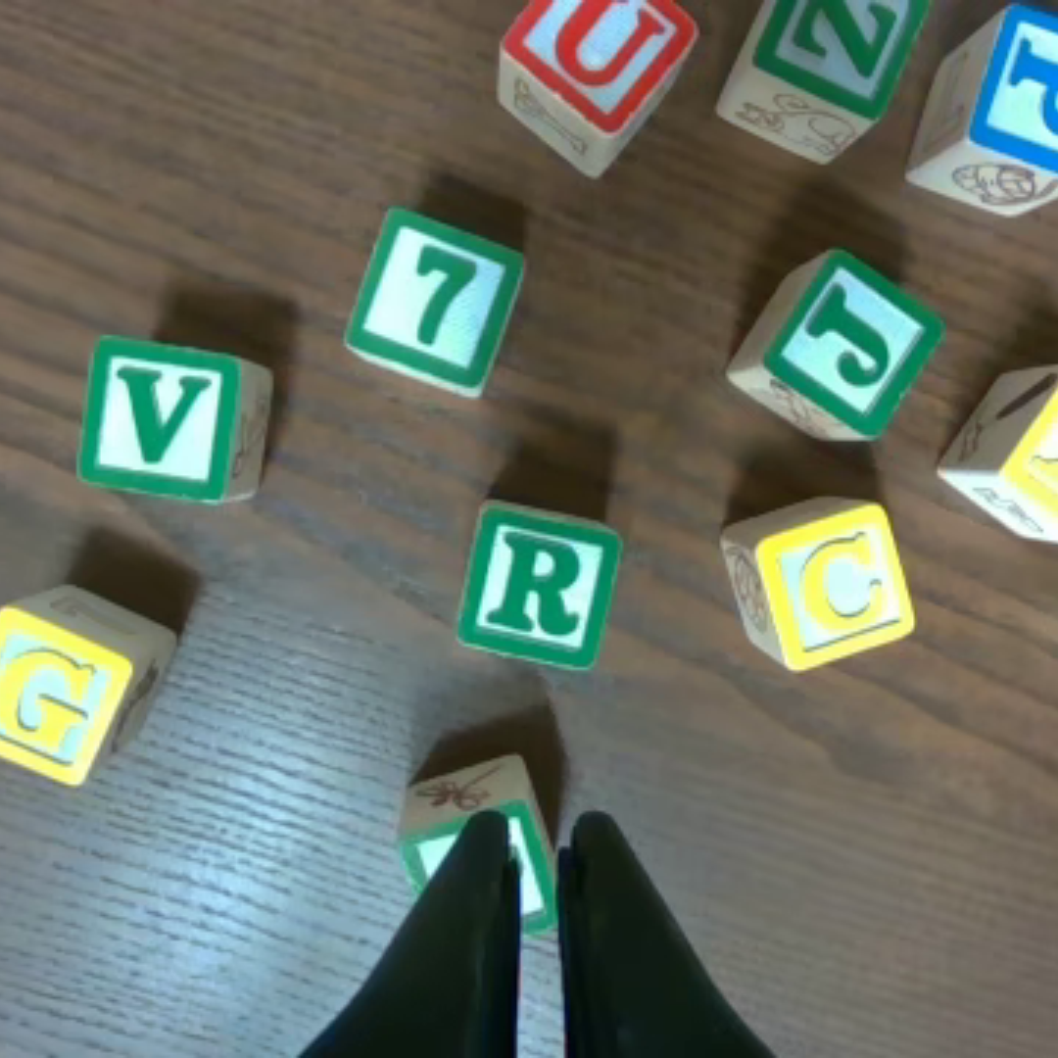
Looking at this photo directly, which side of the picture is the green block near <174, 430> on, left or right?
left
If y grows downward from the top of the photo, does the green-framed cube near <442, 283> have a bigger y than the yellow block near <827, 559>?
no
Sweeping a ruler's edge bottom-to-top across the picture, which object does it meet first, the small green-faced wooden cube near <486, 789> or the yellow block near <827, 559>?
the small green-faced wooden cube
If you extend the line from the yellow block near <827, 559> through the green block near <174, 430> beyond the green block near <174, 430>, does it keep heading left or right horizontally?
left
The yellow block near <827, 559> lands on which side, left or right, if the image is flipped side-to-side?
left
